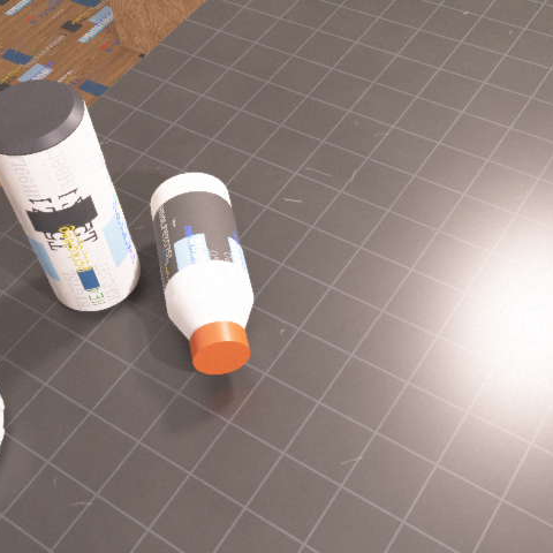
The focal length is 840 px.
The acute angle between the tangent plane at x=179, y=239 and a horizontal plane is 23 degrees.
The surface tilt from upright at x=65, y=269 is 0 degrees.
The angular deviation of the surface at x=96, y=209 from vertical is 0 degrees.
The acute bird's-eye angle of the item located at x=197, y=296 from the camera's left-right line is 78 degrees.
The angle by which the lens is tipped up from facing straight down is 38 degrees.
